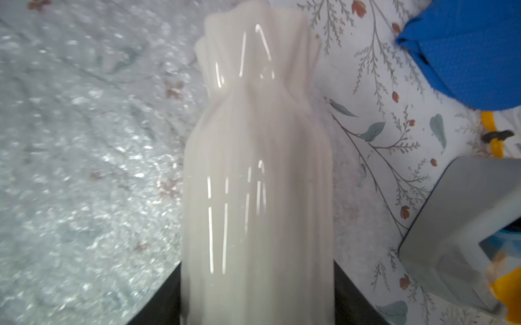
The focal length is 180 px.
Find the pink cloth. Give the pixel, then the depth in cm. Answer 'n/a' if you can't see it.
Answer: n/a
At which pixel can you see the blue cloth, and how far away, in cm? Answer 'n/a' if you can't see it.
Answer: (464, 50), 16 centimetres
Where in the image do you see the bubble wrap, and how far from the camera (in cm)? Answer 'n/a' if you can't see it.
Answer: (84, 174), 11 centimetres
